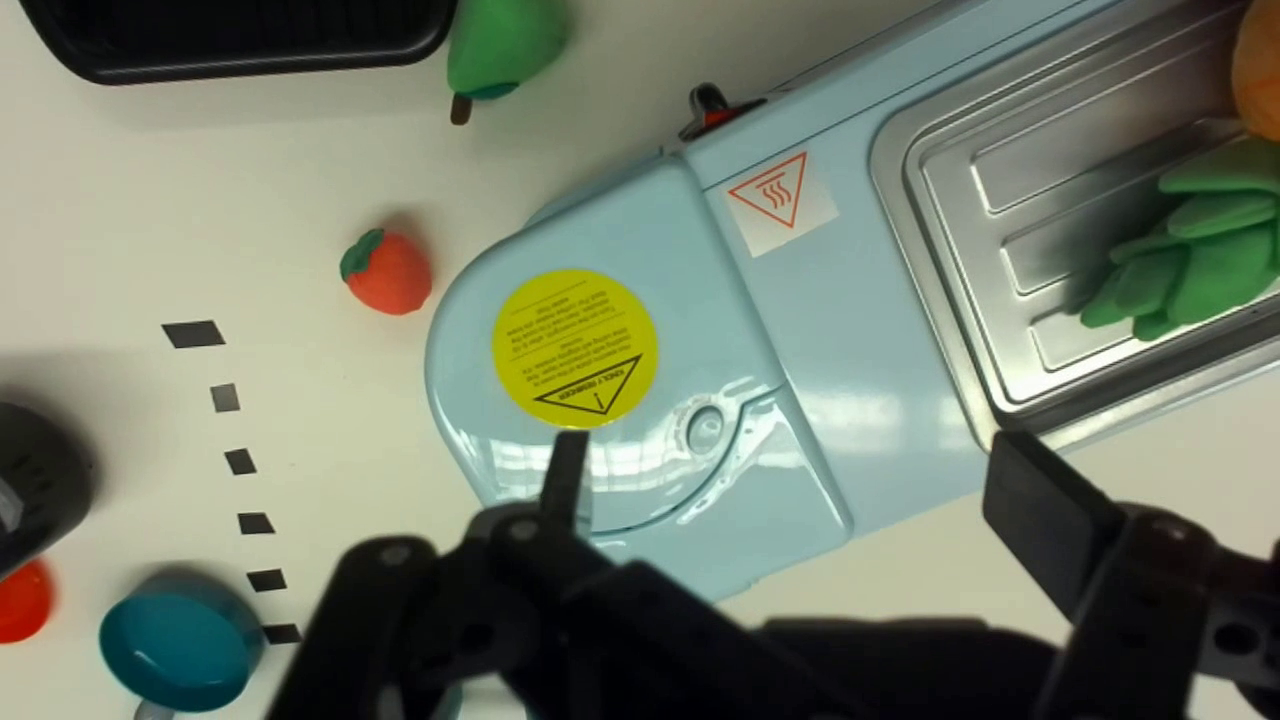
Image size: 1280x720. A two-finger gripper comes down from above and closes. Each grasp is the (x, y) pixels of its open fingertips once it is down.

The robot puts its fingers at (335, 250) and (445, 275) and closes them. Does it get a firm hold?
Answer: Yes

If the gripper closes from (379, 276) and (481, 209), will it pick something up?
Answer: No

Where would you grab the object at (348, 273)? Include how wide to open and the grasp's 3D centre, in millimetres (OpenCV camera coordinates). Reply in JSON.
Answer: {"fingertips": [[339, 295], [443, 237]], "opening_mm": 81, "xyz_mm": [-161, -61, 467]}

